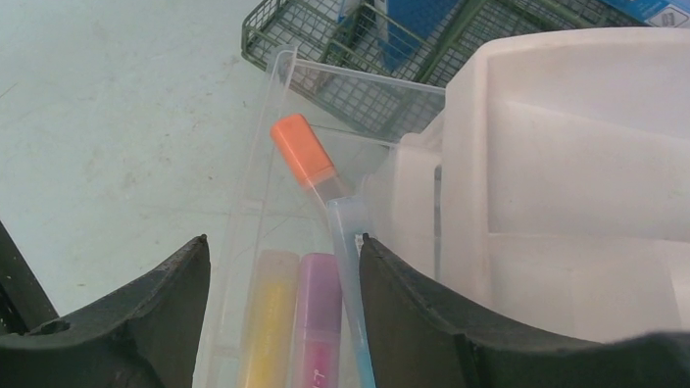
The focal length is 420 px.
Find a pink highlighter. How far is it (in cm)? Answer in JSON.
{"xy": [318, 295], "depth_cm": 21.8}
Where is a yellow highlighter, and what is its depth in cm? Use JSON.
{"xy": [271, 302], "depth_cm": 21.7}
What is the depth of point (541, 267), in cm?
17.0
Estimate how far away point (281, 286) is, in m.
0.22
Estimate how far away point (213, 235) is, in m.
0.38
